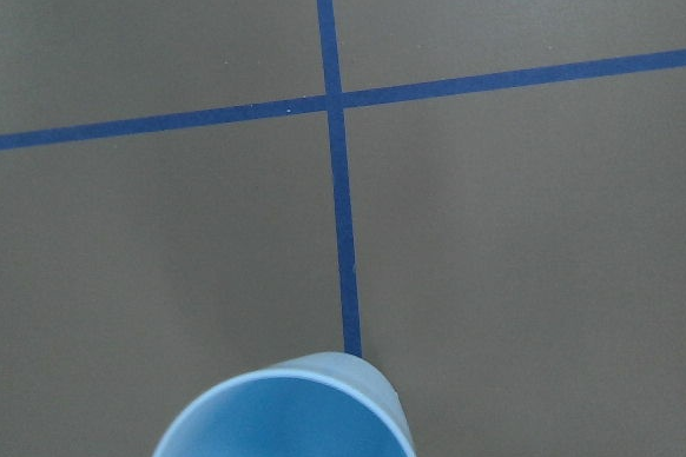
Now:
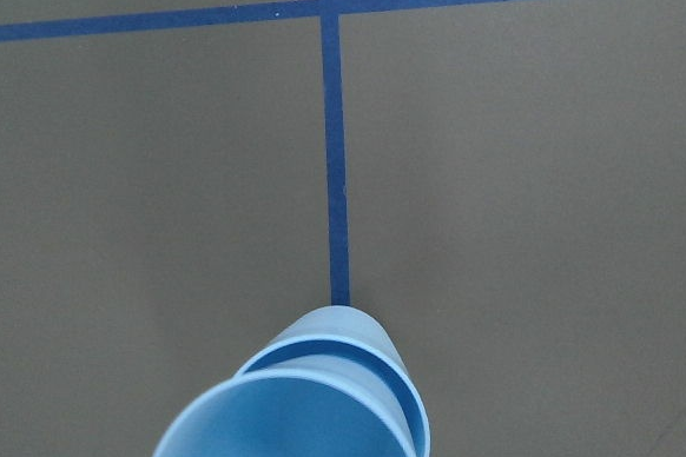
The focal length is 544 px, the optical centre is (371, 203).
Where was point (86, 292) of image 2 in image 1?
[125, 369]
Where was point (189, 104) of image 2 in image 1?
[212, 194]
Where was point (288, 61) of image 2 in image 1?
[299, 152]
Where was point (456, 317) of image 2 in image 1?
[462, 385]
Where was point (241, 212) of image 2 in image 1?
[261, 292]
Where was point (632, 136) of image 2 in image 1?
[618, 209]
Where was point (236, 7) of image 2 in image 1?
[252, 105]
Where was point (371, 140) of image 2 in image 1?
[377, 222]
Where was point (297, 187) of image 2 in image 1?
[312, 267]
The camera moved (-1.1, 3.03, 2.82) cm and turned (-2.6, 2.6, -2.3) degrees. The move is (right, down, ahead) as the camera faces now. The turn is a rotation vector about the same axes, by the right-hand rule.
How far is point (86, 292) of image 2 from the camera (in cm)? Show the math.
Match in image 1: (125, 369)
Lens distortion: small
Without the rotation = (125, 369) rotated by (2.6, -2.6, 2.3) degrees = (92, 335)
Shift in y = 335 - 292 = 43 px
Pixels from centre = 335 - 203 = 132 px
Depth = (focal length * move down - pixels from centre * move ahead) / shift = (544 * 3.03 - 132 * 2.82) / 43 = (1648.32 - 372.24) / 43 = 1276.08 / 43 = 29.7 cm
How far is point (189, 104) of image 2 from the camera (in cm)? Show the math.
Match in image 1: (212, 194)
Lens distortion: small
Without the rotation = (212, 194) rotated by (2.6, -2.6, 2.3) degrees = (185, 162)
Shift in y = 162 - 104 = 58 px
Pixels from centre = 162 - 203 = -41 px
Depth = (focal length * move down - pixels from centre * move ahead) / shift = (544 * 3.03 - (-41) * 2.82) / 58 = (1648.32 - (-115.62)) / 58 = 1763.94 / 58 = 30.4 cm
